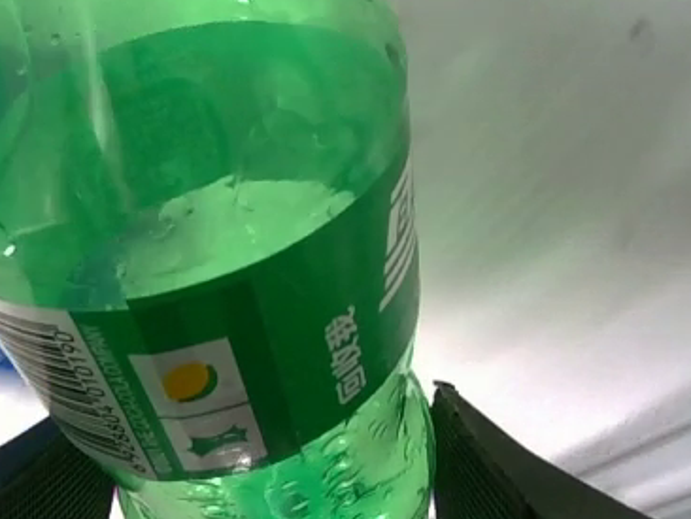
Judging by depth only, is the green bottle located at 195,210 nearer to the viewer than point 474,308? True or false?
true
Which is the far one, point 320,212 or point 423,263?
point 423,263
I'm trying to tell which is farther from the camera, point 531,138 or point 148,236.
point 531,138
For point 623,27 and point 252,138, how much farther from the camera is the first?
6.3 centimeters
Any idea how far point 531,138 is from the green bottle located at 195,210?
10.7 centimeters
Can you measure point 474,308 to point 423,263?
2.0 centimeters
